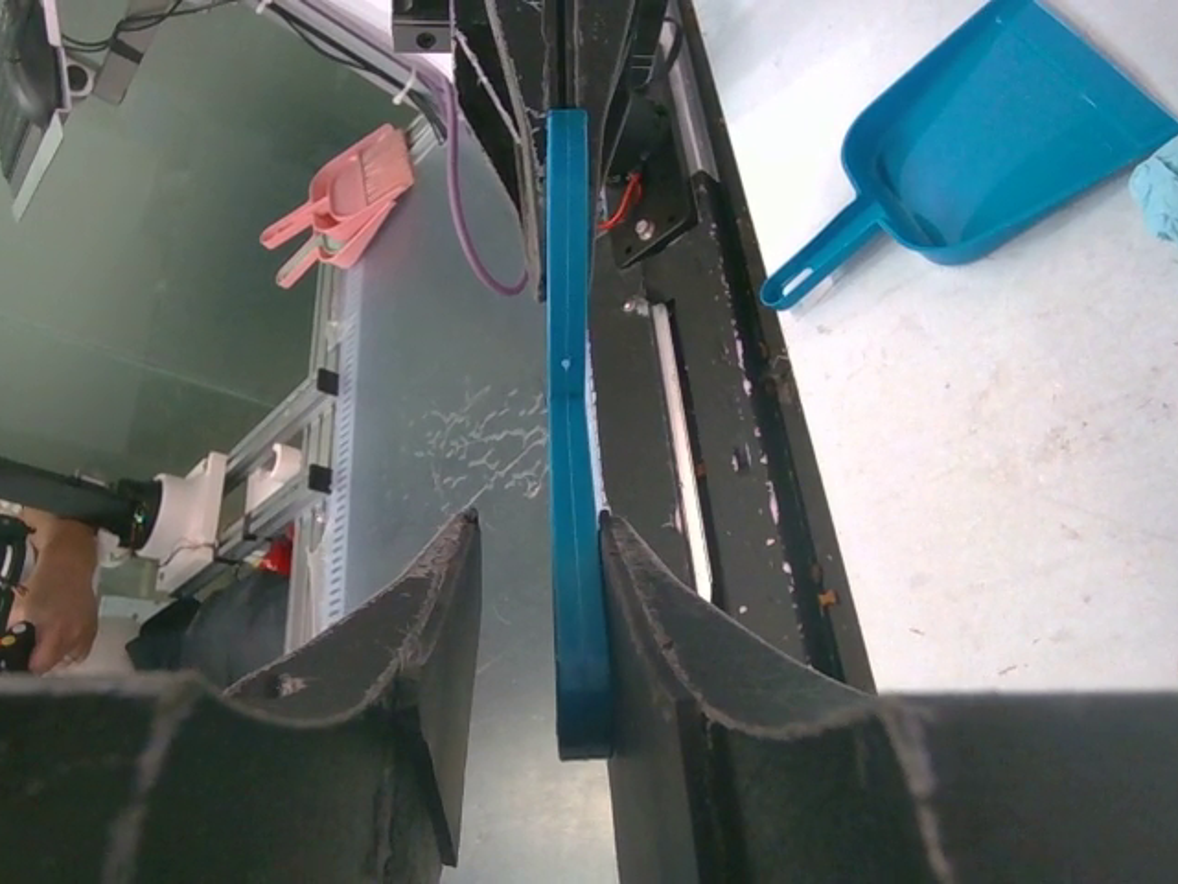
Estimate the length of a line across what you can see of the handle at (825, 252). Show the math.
True size: about 7.6 cm
Edges: (768, 306), (877, 205)
Size in pixels = sqrt((877 - 768)^2 + (306 - 205)^2) = 149 px
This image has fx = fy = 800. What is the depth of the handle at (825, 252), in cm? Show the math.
Depth = focal length * true size / size in pixels = 800 * 7.6 / 149 = 40.8 cm
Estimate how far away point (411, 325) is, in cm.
81.1
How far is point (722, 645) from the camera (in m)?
0.09
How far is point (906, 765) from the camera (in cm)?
3.2
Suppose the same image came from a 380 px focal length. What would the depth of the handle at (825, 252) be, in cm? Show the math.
Depth = focal length * true size / size in pixels = 380 * 7.6 / 149 = 19.4 cm
